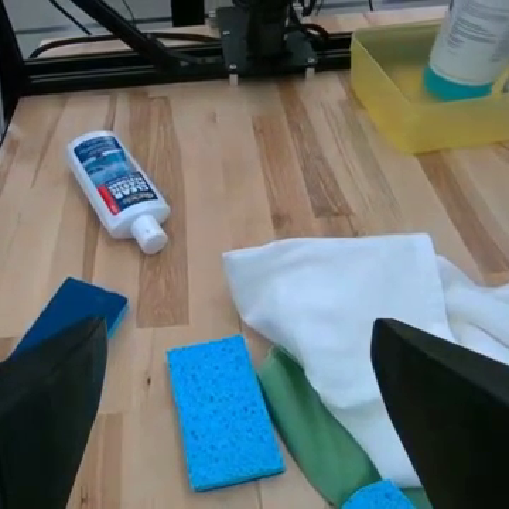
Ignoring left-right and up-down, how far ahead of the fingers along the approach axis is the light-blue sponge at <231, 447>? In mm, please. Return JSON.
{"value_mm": 150}

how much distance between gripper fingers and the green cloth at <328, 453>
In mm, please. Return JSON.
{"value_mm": 251}

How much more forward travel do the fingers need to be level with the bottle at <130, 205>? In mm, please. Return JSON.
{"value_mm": 342}

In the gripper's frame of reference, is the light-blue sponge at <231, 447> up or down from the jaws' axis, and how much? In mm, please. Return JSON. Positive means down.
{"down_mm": 174}

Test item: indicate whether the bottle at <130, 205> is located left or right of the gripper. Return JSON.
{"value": "left"}

